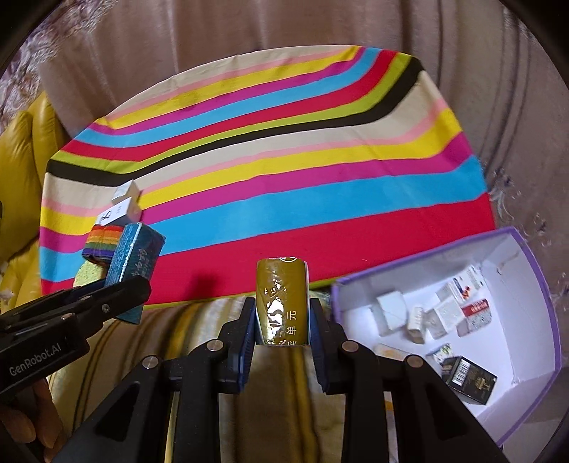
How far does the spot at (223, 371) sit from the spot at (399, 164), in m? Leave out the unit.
0.344

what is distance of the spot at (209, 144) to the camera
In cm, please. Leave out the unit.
40.6

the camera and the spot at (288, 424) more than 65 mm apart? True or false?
True.

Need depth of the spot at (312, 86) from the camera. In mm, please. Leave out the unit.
452

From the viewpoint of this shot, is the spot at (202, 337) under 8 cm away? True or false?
False.

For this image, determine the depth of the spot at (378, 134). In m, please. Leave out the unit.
0.342

